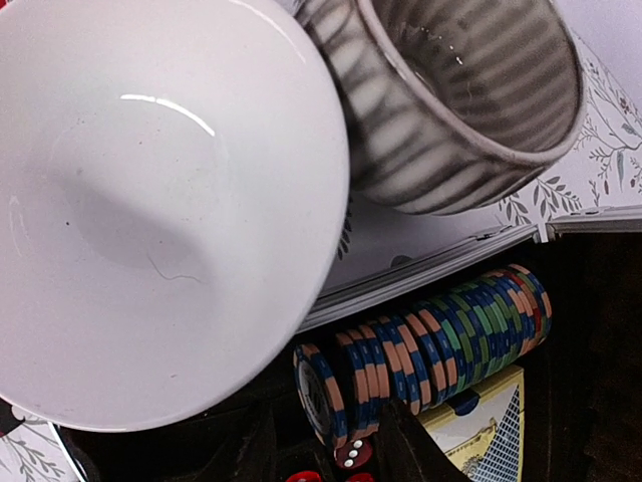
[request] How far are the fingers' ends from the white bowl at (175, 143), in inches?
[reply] 3.9 inches
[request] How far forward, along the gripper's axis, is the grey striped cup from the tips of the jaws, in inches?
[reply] 3.5 inches
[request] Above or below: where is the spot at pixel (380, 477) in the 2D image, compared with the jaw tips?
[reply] below
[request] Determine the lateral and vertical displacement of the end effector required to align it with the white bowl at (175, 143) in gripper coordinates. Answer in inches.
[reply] left 2.0 inches, up 2.8 inches
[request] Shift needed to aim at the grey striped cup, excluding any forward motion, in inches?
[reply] right 2.5 inches, up 3.5 inches
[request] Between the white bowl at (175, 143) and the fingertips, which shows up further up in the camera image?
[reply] the white bowl at (175, 143)
